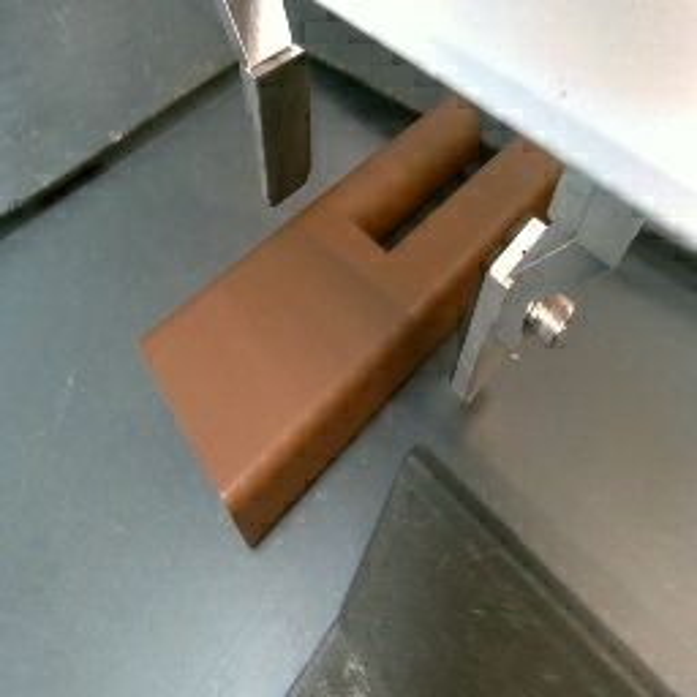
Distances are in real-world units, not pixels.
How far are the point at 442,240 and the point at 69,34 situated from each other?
20.2cm

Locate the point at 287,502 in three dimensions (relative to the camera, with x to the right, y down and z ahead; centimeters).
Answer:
(-1.5, 3.3, 12.3)

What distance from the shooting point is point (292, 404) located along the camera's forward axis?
115 mm

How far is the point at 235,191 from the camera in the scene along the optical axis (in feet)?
0.67

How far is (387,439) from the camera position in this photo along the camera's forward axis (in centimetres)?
13.6

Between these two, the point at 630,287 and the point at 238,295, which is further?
the point at 630,287

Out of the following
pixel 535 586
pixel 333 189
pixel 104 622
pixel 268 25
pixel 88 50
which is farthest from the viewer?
pixel 88 50

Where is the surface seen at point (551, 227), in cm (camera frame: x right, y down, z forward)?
(5.3, -2.4, 10.7)

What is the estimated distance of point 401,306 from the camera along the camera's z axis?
12.9 centimetres

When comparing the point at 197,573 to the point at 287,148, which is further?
the point at 287,148

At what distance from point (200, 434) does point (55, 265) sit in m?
0.13

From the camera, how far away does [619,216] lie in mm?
90

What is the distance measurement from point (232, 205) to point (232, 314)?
0.08 m

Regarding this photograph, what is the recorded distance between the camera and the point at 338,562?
0.12 metres

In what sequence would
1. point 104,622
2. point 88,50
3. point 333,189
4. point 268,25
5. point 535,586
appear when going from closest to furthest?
point 535,586 < point 104,622 < point 268,25 < point 333,189 < point 88,50

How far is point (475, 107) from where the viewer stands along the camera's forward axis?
18.2 cm

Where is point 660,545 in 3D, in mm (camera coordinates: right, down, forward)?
(86, 39, 114)

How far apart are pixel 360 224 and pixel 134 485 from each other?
0.333ft

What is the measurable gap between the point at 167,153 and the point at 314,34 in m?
0.10

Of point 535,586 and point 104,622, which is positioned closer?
point 535,586

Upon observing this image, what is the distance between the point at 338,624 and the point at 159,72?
0.23 m

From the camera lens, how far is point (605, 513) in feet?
0.39

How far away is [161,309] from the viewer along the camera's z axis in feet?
0.56
